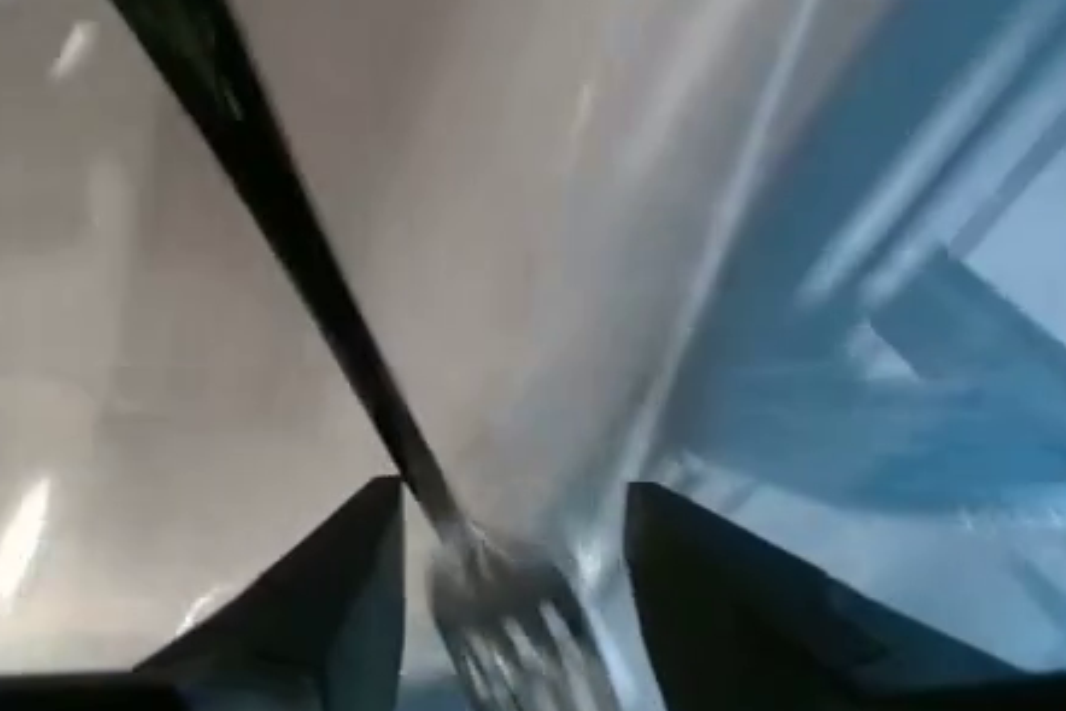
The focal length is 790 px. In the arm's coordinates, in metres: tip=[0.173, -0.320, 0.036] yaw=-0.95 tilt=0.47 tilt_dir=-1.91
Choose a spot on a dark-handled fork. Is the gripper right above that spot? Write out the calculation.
Dark-handled fork: pixel (362, 389)
Spot straight below the gripper: (456, 332)
Error right in the picture ≈ -0.018 m
Error up in the picture ≈ -0.011 m
Picture right, in the arm's axes = (cos(yaw), sin(yaw)) = (cos(-0.95), sin(-0.95)) = (0.582, -0.813)
Picture up, in the arm's axes = (-sin(yaw), cos(yaw)) = (0.813, 0.582)
Move = error right × picture right + error up × picture up = -0.018 × (0.582, -0.813) + (-0.011) × (0.813, 0.582) = (-0.019, 0.008) m
Target = tip + move = (0.173, -0.320) + (-0.019, 0.008) = (0.154, -0.312) m
Length of the move = √((-0.019)² + 0.008²) = 0.021 m
Lined up (within 0.02 m)? 0.021 ≥ 0.02, so no
